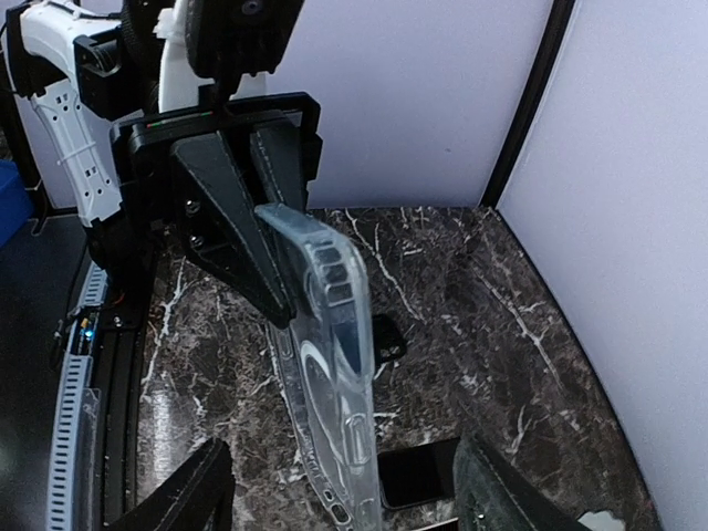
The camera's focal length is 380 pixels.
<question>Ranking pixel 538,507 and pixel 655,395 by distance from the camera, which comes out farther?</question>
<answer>pixel 655,395</answer>
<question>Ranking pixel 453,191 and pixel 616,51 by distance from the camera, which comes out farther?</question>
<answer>pixel 453,191</answer>
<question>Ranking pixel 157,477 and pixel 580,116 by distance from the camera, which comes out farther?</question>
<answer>pixel 580,116</answer>
